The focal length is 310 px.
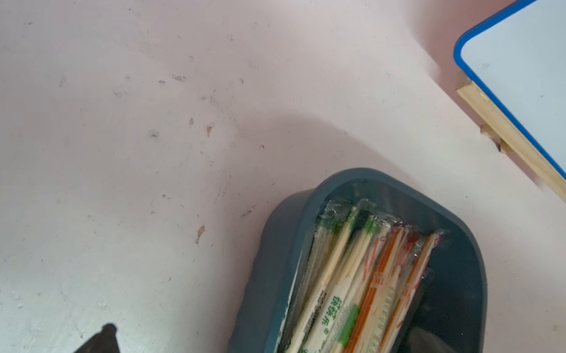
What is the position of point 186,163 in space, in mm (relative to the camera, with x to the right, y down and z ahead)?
(-61, -8, 188)

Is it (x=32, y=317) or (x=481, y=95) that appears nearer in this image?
(x=32, y=317)

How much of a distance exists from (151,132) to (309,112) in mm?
119

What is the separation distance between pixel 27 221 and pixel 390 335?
0.236 m

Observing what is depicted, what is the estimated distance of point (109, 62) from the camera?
170 mm

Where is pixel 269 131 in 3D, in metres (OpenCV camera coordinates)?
(-0.011, -0.030, 0.221)

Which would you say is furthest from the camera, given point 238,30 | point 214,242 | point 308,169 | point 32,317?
point 308,169

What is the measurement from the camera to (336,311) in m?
0.211

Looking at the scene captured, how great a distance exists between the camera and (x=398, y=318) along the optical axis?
0.228 m

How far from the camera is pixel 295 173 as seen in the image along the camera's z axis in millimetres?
231

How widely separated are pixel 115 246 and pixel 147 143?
0.058 metres

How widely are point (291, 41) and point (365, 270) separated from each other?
0.170 metres

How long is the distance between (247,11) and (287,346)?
0.215 meters

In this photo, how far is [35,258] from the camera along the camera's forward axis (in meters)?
0.145

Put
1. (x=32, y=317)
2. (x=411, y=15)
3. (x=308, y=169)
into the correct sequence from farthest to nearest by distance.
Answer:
(x=411, y=15) → (x=308, y=169) → (x=32, y=317)

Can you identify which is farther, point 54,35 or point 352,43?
point 352,43

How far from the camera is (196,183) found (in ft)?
0.623

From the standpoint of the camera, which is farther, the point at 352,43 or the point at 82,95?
the point at 352,43

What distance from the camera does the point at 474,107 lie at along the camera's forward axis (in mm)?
300

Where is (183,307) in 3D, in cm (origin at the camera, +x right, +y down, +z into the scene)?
(-6.0, 7.4, 18.0)

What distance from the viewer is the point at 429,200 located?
0.211 m

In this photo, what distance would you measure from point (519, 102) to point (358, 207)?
0.618 ft

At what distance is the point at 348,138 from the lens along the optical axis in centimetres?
25.9
